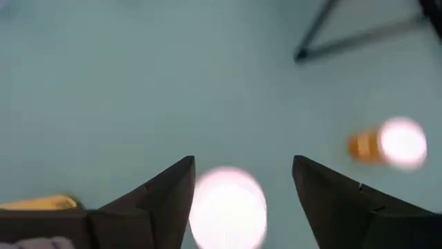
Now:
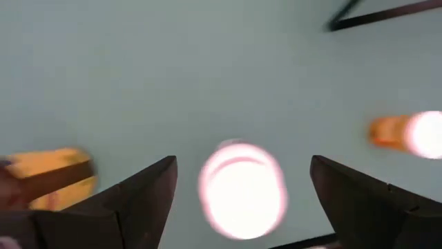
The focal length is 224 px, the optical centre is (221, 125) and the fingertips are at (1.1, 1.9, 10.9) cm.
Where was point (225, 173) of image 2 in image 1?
[211, 196]
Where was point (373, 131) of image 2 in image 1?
[353, 146]
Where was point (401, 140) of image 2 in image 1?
[377, 151]
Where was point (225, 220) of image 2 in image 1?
[211, 242]
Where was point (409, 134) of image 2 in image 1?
[382, 143]
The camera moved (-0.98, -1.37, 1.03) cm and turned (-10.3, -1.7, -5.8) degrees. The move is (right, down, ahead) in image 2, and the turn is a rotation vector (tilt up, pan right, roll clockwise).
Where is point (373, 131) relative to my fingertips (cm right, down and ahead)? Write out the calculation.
Same point in image 1: (353, 146)
Lens distortion: small
With the camera's turn undone = (353, 146) rotated by (10.3, 1.7, 5.8) degrees = (360, 119)
Shift in x = 360 - 373 = -13 px
Pixels from centre = 360 - 221 = 139 px
Depth = (focal length * move right - pixels from centre * move ahead) / shift = (224 * (-0.98) - 139 * 1.03) / (-13) = (-219.52 - 143.17) / (-13) = -362.69 / (-13) = 27.9 cm
Right of the camera ~ 19.1 cm
Down from the camera ~ 0.7 cm
From the fingertips = (right, down, depth) - fingertips = (19.1, 0.7, 27.9) - (1.1, 1.9, 10.9) = (18.0, -1.2, 17.0) cm
Would the fingertips close on that exact spot? no
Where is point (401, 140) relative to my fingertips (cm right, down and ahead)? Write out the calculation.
Same point in image 1: (377, 151)
Lens distortion: small
With the camera's turn undone = (377, 151) rotated by (10.3, 1.7, 5.8) degrees = (384, 127)
Shift in x = 384 - 401 = -17 px
Pixels from centre = 384 - 221 = 163 px
Depth = (focal length * move right - pixels from centre * move ahead) / shift = (224 * (-0.98) - 163 * 1.03) / (-17) = (-219.52 - 167.89) / (-17) = -387.41 / (-17) = 22.8 cm
Right of the camera ~ 18.5 cm
Down from the camera ~ 1.5 cm
From the fingertips = (right, down, depth) - fingertips = (18.5, 1.5, 22.8) - (1.1, 1.9, 10.9) = (17.4, -0.4, 11.9) cm
Would the fingertips close on that exact spot? no
